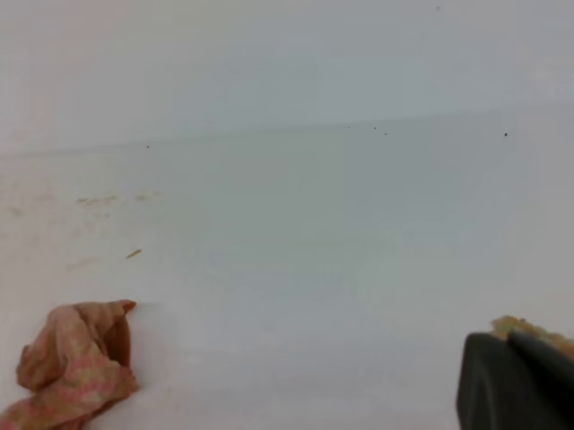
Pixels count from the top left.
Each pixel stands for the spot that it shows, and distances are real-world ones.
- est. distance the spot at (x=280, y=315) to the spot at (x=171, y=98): 313 mm
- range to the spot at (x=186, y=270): 417 mm
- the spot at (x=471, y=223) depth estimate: 456 mm
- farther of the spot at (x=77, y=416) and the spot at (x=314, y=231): the spot at (x=314, y=231)
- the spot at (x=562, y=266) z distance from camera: 414 mm
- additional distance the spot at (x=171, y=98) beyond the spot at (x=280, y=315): 212 mm
